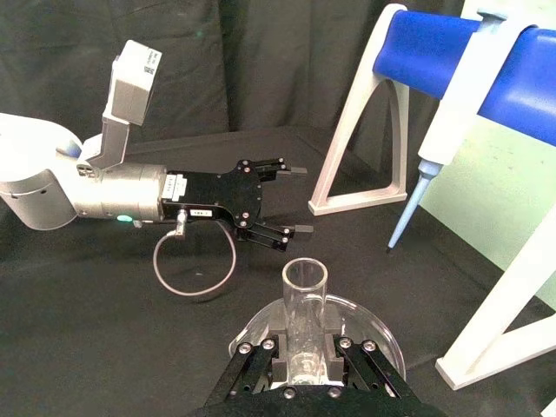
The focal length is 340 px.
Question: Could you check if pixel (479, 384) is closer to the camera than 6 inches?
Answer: No.

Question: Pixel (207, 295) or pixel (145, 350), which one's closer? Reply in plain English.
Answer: The closer one is pixel (145, 350).

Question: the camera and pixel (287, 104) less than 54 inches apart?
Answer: Yes.

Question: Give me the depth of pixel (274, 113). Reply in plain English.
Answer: 30.4 inches from the camera.

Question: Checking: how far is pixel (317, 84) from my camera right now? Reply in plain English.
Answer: Depth: 29.6 inches.

